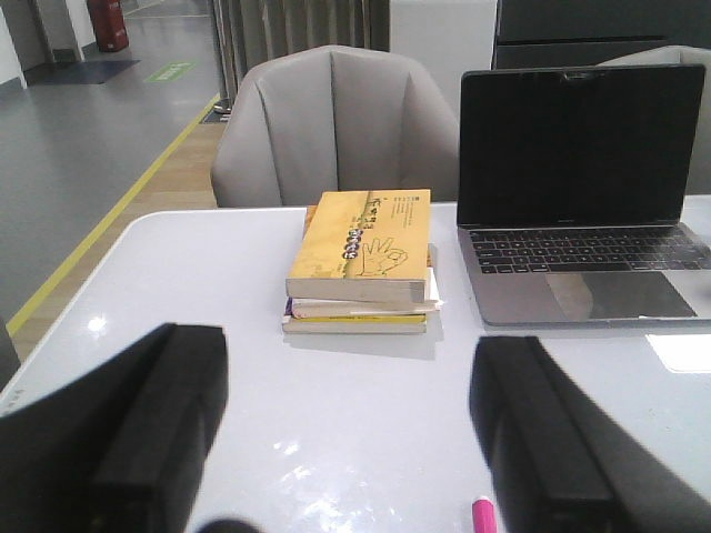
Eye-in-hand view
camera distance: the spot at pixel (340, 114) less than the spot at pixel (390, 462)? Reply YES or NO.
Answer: NO.
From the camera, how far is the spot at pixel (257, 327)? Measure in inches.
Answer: About 23.7 inches.
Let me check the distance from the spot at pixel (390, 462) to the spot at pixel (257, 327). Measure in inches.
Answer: About 8.8 inches.
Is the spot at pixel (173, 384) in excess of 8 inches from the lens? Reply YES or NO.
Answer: NO.
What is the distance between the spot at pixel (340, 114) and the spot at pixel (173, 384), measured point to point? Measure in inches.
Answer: About 40.5 inches.
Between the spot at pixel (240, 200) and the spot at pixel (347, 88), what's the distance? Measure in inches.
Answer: About 12.0 inches.
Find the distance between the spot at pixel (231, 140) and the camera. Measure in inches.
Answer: About 39.8 inches.
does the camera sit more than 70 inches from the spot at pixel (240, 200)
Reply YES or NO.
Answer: NO.
